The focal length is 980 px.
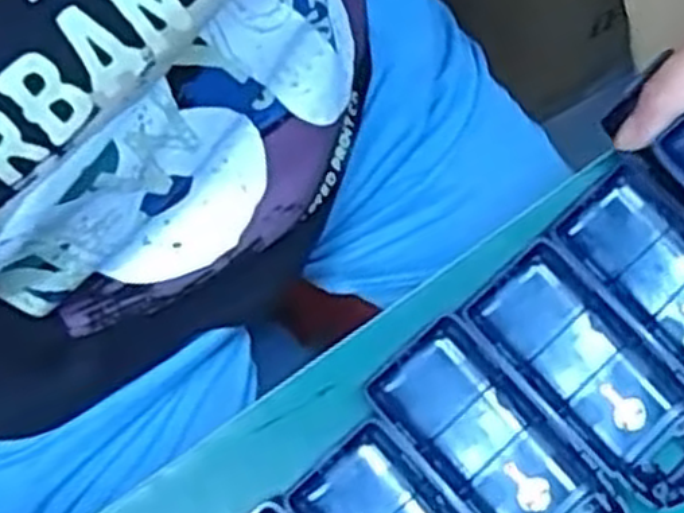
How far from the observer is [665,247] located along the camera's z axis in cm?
37.7

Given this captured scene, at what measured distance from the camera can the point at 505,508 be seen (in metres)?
0.361

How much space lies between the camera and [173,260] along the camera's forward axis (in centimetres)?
44.8

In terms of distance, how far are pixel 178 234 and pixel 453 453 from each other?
0.164 meters

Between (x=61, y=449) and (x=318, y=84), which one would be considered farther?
(x=61, y=449)

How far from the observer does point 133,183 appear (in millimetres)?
387

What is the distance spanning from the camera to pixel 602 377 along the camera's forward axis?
0.370m

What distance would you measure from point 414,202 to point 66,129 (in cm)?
29.7

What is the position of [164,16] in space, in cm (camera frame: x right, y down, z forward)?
(-5.1, -7.0, 28.9)

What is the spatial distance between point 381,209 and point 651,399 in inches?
9.27

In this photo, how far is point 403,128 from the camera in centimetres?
53.9

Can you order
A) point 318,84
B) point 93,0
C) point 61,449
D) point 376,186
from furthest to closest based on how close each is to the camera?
point 376,186, point 61,449, point 318,84, point 93,0

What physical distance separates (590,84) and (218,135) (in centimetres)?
73.5

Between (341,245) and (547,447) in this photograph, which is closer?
(547,447)

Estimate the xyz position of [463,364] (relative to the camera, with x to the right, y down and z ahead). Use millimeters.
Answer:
(46, 41, 368)

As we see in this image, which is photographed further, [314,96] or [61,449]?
[61,449]

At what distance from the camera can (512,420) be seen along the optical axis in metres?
0.365

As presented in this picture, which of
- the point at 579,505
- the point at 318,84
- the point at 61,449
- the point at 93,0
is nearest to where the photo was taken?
the point at 93,0

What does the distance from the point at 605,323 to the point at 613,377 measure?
0.021 m

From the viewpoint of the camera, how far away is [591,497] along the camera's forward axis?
0.355 m

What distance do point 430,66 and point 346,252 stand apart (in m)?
0.121

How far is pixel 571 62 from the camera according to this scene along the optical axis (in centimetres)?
99.3

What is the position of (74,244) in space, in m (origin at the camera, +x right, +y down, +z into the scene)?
(-0.101, -0.005, 0.385)
